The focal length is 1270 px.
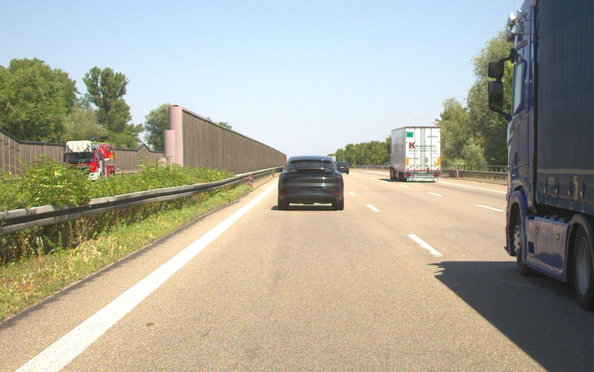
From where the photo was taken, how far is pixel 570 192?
44.6 feet

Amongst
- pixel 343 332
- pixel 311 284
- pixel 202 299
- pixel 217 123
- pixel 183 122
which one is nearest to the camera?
pixel 343 332

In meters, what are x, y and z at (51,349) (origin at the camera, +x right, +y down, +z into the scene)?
(-1.95, 1.29, 10.16)

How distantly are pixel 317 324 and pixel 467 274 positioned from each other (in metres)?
5.36

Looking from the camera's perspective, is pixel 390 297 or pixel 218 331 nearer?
pixel 218 331

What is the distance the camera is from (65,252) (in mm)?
19147

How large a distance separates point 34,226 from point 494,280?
6358 millimetres

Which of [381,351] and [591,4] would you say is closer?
[381,351]

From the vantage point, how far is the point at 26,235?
1840 centimetres

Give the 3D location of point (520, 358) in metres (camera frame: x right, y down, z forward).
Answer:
(1.75, 1.33, 9.94)

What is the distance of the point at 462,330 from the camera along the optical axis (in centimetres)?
1152

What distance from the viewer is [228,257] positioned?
19823mm

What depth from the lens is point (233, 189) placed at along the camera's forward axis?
4923 cm

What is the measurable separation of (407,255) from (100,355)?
36.5ft

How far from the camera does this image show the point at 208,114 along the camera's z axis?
5555 cm

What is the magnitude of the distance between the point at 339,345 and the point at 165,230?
14970 mm

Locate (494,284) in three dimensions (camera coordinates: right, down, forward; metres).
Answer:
(2.44, 1.21, 15.72)

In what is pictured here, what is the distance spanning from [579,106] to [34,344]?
620 centimetres

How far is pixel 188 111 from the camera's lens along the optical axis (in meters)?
48.0

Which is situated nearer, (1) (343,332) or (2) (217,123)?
(1) (343,332)

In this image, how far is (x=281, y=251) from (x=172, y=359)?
445 inches

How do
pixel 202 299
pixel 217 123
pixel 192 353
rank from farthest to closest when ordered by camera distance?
pixel 217 123 > pixel 202 299 > pixel 192 353

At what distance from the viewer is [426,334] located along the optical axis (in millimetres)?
11166
